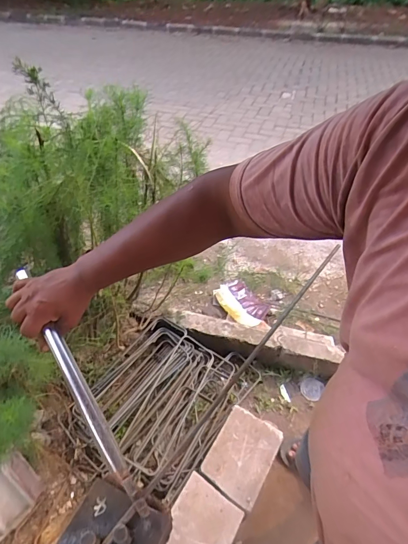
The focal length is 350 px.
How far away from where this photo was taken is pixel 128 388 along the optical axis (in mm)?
1366

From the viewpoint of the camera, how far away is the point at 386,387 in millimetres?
286

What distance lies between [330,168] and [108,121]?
2.194 feet

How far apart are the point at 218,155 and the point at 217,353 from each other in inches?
63.89

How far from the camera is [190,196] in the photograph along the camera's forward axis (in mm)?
430

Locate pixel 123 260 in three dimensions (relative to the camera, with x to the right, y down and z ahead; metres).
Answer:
(-0.111, -0.015, 0.486)

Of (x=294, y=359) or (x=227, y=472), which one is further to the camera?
(x=294, y=359)

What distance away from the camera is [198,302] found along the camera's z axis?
1.633 meters

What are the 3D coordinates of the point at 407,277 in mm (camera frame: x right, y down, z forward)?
(145, 4, 251)

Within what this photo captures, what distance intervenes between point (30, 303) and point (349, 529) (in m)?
0.447

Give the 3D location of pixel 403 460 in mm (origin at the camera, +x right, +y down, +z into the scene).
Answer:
(150, 141, 265)

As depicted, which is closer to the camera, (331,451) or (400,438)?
(400,438)

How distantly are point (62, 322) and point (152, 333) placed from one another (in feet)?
3.125

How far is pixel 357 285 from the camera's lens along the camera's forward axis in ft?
1.036

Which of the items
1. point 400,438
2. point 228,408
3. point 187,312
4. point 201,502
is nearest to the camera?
point 400,438

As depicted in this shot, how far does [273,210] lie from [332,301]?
1416 millimetres

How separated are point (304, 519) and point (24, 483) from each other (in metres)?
0.868

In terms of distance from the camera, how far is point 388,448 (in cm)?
28.3

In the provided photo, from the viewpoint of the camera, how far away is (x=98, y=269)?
0.486 metres

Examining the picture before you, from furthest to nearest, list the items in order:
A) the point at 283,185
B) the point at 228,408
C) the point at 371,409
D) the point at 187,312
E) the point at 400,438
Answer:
the point at 187,312, the point at 228,408, the point at 283,185, the point at 371,409, the point at 400,438

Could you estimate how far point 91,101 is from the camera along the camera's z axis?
2.894 feet

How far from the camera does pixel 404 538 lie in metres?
0.270

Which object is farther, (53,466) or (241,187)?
(53,466)
